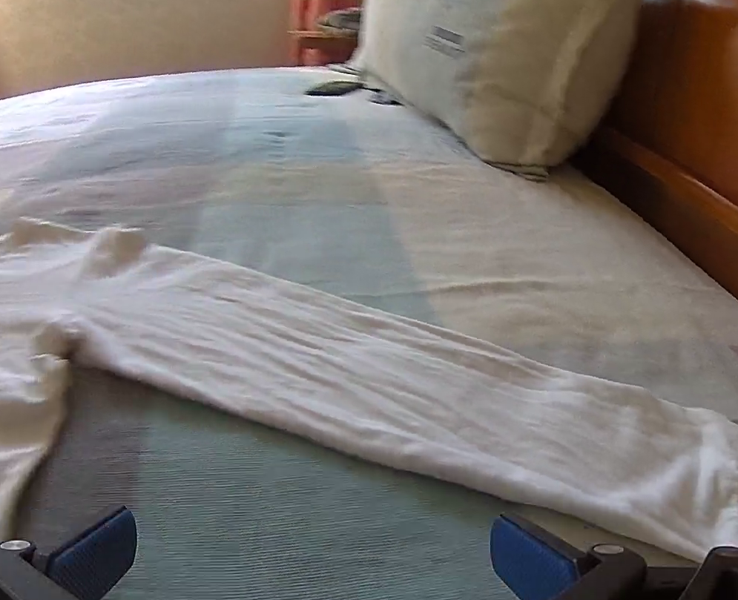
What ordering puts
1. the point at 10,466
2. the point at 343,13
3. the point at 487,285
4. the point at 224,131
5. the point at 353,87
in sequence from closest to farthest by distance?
the point at 10,466 → the point at 487,285 → the point at 224,131 → the point at 353,87 → the point at 343,13

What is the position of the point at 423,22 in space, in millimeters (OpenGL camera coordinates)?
(90, 430, -775)

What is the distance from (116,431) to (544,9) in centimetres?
63.6

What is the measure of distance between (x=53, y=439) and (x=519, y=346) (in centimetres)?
27.6

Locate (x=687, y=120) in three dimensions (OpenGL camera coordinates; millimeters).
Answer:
(375, 223, -549)

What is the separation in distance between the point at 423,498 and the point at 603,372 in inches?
6.21

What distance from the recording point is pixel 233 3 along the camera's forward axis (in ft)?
7.271

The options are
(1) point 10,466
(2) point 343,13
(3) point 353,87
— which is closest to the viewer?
(1) point 10,466

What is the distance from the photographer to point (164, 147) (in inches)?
26.35

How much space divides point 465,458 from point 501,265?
0.232 m

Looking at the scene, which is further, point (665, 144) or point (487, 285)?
point (665, 144)

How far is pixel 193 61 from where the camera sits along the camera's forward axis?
2299mm

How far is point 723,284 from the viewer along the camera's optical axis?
489 mm

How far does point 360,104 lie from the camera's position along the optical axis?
0.980 m

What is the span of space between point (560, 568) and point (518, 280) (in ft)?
1.127

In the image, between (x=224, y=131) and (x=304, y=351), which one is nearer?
(x=304, y=351)

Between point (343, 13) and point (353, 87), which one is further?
point (343, 13)

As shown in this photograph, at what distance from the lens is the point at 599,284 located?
0.427m

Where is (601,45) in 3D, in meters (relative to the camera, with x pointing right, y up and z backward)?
(0.279, 0.311, -0.571)

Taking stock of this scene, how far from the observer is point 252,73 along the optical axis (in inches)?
53.25

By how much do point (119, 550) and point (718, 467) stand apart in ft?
0.916

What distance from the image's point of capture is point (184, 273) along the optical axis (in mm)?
391

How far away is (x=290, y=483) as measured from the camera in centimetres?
23.7
